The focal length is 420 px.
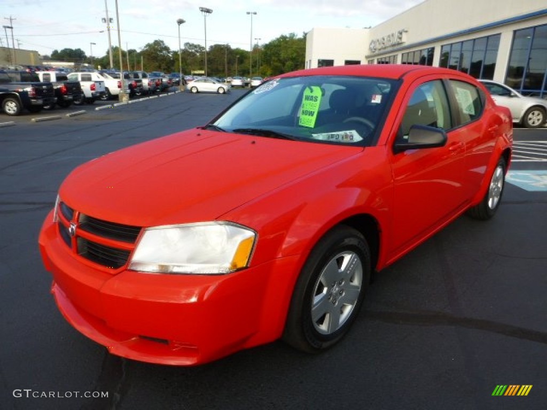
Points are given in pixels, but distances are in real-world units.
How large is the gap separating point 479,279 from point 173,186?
260cm

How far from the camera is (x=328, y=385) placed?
2264 mm

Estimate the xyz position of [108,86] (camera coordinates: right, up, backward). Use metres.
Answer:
(-11.15, 8.00, -28.69)

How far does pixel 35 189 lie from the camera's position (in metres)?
6.09

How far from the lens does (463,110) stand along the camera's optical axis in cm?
390

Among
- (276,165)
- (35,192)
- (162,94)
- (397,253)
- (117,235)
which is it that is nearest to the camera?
(117,235)

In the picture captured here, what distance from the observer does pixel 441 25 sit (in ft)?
82.4

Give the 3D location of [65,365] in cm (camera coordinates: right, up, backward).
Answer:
(-117, -91, -240)

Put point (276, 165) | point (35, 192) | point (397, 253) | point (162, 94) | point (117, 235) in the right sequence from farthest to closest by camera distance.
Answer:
point (162, 94) > point (35, 192) > point (397, 253) > point (276, 165) > point (117, 235)

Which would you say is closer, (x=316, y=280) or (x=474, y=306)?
(x=316, y=280)

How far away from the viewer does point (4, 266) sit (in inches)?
144

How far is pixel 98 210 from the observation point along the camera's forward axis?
7.02ft

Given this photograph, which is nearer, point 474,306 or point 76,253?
point 76,253

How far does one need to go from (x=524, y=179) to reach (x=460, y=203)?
3777mm

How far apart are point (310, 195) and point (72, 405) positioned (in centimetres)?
159

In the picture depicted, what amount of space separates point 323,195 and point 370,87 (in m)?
1.31

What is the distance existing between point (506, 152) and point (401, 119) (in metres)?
2.67

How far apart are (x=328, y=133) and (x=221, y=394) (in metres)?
1.79

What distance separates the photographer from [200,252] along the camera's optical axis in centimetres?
193

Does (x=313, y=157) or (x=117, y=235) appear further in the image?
(x=313, y=157)

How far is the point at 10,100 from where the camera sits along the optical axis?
17109mm

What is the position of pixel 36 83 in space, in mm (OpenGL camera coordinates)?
(-9779, 5005, -17469)

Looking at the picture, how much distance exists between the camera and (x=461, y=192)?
3.79 m
